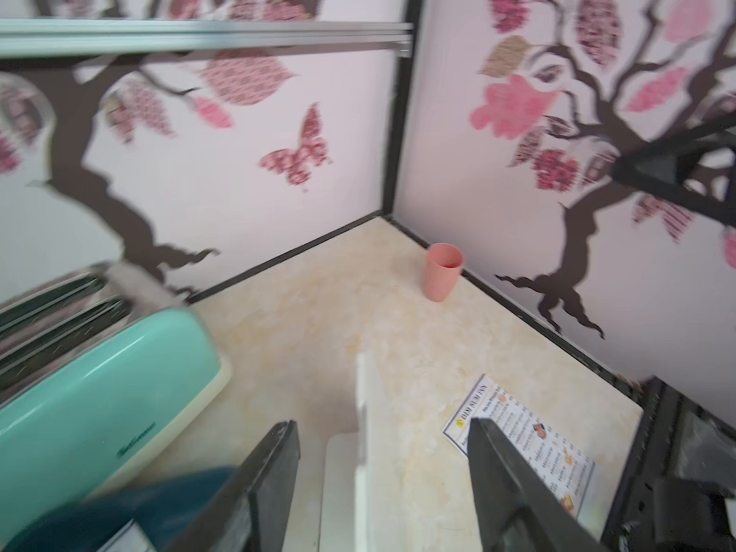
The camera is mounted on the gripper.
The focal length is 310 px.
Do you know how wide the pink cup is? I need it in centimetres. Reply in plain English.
Around 7.0 cm across.
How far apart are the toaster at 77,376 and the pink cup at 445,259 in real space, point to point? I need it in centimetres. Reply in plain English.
Looks like 58.6 cm.
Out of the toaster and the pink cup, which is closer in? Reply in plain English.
The toaster is closer to the camera.
